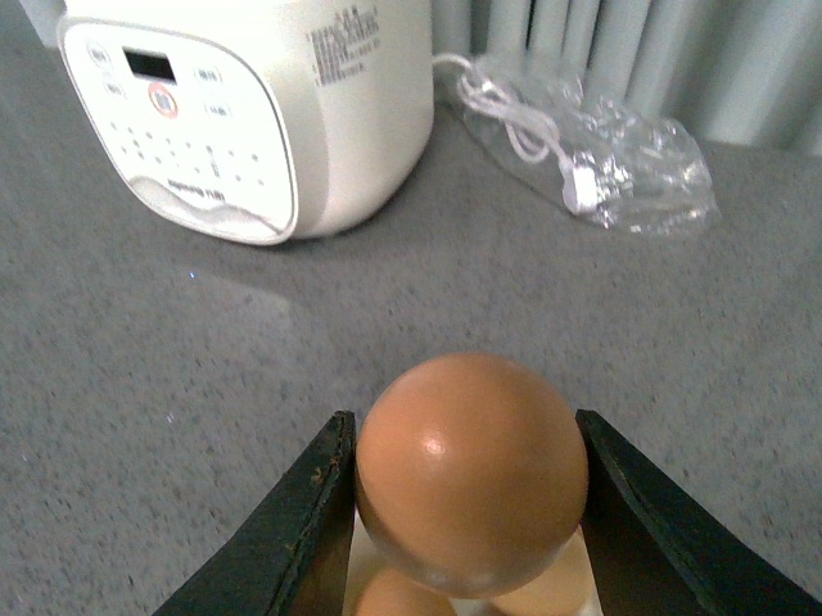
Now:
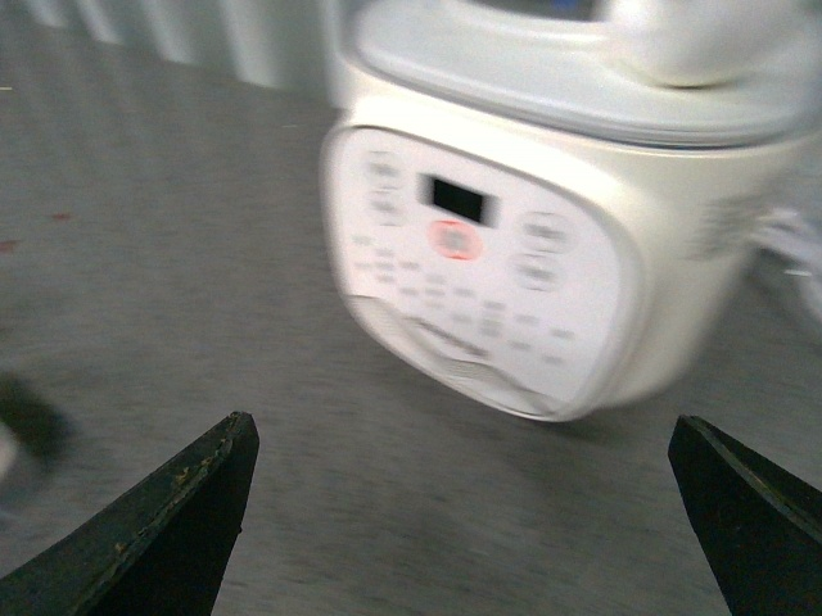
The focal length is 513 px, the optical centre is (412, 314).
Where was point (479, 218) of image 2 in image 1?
[169, 76]
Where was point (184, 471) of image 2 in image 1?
on the gripper
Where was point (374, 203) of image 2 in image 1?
[107, 87]
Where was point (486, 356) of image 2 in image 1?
[222, 196]
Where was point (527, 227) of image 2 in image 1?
[196, 75]
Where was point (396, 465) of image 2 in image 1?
[181, 300]
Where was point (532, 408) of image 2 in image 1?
[270, 233]
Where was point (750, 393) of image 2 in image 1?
[458, 213]
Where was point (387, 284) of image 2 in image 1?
[144, 158]
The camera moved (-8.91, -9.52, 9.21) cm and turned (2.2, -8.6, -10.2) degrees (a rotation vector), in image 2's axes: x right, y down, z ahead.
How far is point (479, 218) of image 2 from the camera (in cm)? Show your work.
In image 1: (169, 76)
Lens distortion: small
Without the rotation = (169, 76) rotated by (-2.2, 8.6, 10.2) degrees = (301, 81)
Parallax in x = 301 - 479 = -178 px
Pixels from centre = 301 - 412 = -111 px
Depth = (focal length * move right - pixels from centre * move ahead) / parallax = (513 * (-8.91) - (-111) * 9.21) / (-178) = (-4570.83 - (-1022.31)) / (-178) = -3548.52 / (-178) = 19.9 cm
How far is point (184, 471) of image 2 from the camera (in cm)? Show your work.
In image 1: it moves with the camera, so can't triangulate
Depth by eye ~ 7.8 cm
